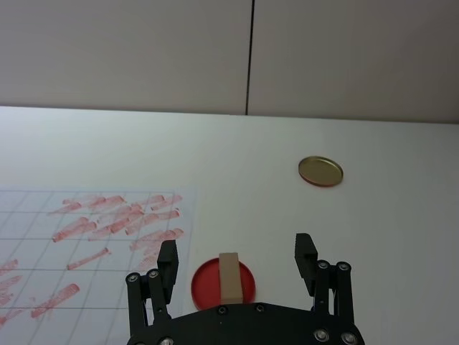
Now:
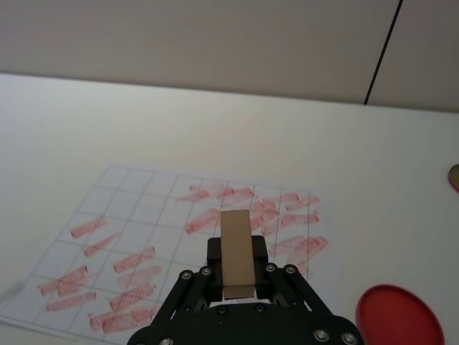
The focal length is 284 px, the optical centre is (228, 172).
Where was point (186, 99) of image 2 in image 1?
[70, 122]
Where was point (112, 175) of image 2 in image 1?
out of view
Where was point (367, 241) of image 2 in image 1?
[218, 226]
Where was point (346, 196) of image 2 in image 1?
[206, 192]
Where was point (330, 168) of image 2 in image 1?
[196, 170]
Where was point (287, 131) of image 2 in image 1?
[162, 143]
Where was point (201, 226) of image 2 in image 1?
[69, 233]
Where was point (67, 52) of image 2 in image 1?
out of view
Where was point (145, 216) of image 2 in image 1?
[12, 233]
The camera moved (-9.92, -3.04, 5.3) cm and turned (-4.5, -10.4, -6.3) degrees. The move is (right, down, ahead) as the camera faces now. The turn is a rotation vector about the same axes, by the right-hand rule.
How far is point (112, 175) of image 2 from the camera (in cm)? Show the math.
In image 1: out of view, so can't triangulate
Depth by eye ≈ 35.9 cm
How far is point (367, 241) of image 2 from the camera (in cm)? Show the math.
In image 1: (218, 226)
Lens distortion: small
With the camera's turn undone = (218, 226) rotated by (4.5, 10.4, 6.3) degrees = (265, 205)
Disparity in x = 265 - 367 = -102 px
Pixels from centre = 265 - 228 = 37 px
Depth = (focal length · move right - pixels from centre · move ahead) / disparity = (284 · (-9.92) - 37 · 5.3) / (-102) = (-2817.28 - 196.1) / (-102) = -3013.38 / (-102) = 29.5 cm
